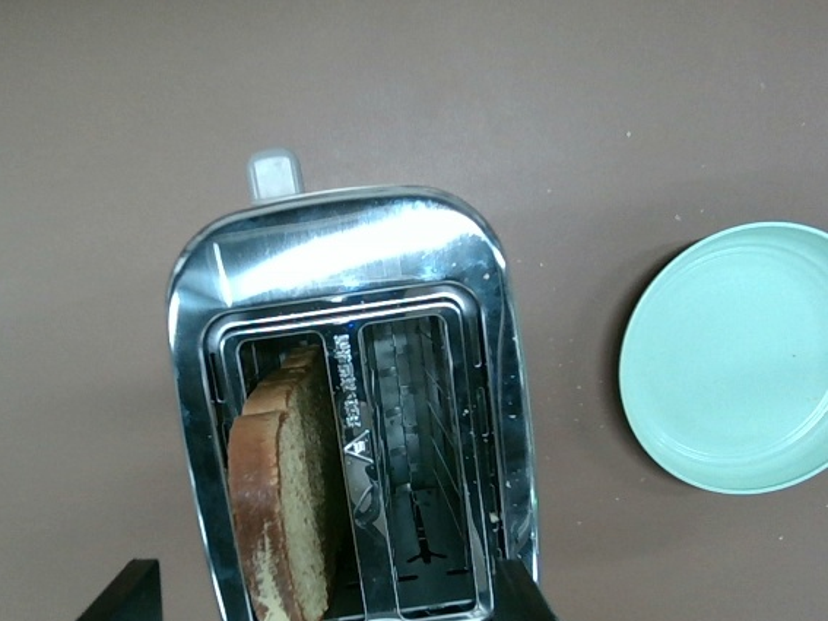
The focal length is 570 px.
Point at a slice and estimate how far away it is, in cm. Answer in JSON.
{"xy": [284, 456], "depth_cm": 22.1}
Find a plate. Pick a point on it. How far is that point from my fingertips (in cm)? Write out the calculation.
Where the fingertips would meet: at (329, 571), depth ≈ 16.4 cm
Plate: at (726, 339), depth ≈ 42.1 cm
Forward = object depth - fingertip depth = 42.1 - 16.4 = 25.7 cm
Right of the fingertips ≈ 28.1 cm
Down from the fingertips ≈ -7.5 cm
Straight-line distance = √(forward² + right² + down²) = √(25.7² + 28.1² + (-7.5)²) = 38.8 cm
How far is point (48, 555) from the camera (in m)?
0.447
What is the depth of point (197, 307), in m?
0.236
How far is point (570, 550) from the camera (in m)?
0.452
